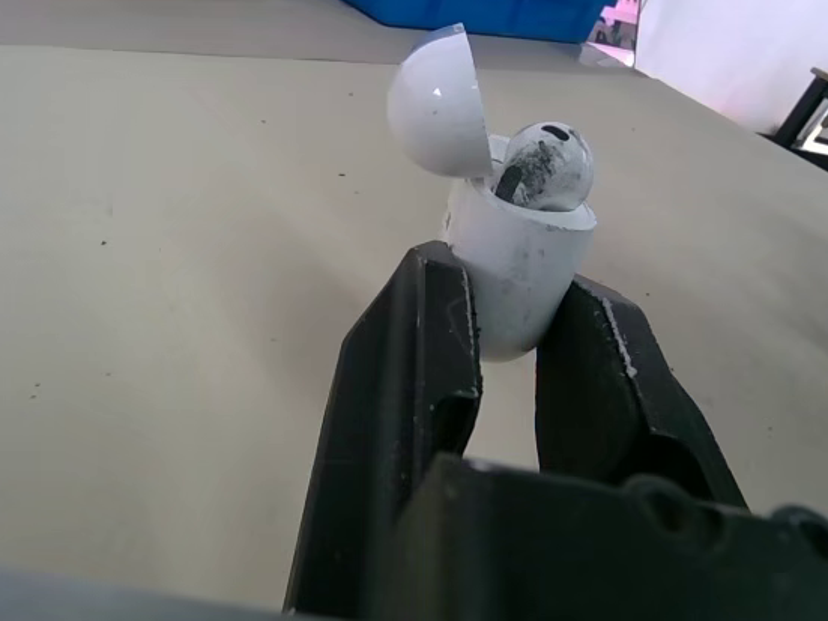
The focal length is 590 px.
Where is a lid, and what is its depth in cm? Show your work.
Pixel: (438, 121)
Edges: (420, 41), (448, 175)
Size in pixels = √((448 − 420)² + (175 − 41)²) = 137 px
Actual size ≈ 1.9 cm
Distance = focal length × actual size / size in pixels = 590 × 1.9 / 137 = 8.2 cm
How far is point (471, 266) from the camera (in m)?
0.082
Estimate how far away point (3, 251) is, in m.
0.158
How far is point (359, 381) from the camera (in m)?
0.068
